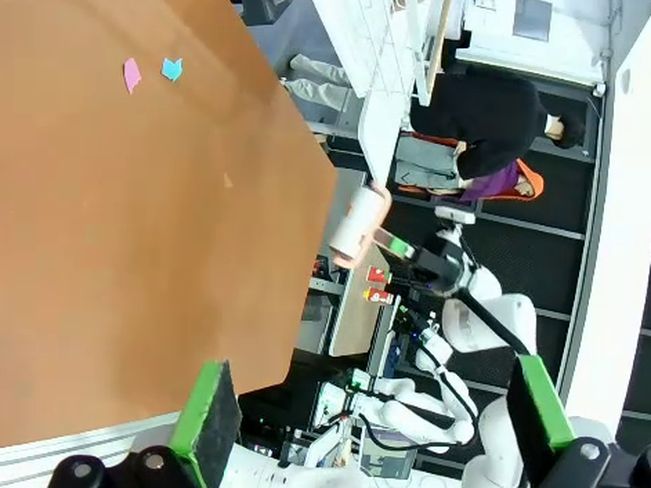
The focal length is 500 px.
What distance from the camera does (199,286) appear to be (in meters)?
0.763

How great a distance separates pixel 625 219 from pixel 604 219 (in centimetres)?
20.6

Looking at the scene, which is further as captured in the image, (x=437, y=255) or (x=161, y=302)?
(x=437, y=255)

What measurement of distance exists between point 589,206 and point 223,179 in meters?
4.294

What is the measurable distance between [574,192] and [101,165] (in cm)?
454.5

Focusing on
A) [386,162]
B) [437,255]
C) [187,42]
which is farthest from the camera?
[386,162]

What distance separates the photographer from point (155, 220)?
0.609 meters

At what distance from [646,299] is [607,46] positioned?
2473mm

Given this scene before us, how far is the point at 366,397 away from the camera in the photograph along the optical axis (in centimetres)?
219.9

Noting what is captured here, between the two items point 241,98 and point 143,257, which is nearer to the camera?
point 143,257

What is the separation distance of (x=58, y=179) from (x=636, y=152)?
189.36 inches

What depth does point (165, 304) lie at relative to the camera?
0.672 metres

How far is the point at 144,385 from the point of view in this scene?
650 mm

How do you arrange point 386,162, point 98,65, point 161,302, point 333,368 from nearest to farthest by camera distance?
point 98,65
point 161,302
point 386,162
point 333,368

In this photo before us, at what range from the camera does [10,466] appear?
0.493 metres

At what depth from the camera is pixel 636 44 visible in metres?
3.436

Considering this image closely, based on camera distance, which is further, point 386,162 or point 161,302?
point 386,162

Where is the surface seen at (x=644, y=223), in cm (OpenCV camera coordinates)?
(285.4, -17.4, 386.0)

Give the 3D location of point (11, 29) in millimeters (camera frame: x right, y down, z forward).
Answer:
(-258, -169, 324)

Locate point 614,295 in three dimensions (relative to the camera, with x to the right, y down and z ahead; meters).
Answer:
(2.493, 0.461, 3.832)

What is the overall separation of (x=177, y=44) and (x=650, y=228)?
14.784 feet

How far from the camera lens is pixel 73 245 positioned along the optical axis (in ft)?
1.546

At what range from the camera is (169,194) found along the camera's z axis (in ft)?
2.047
